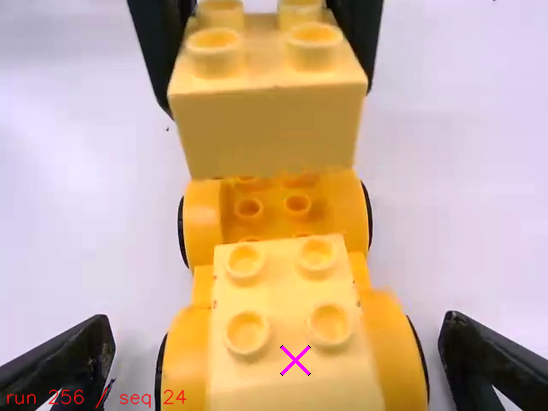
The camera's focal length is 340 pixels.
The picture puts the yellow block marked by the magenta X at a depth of 0.066 m.
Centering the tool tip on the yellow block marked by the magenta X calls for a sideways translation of 0.004 m right.
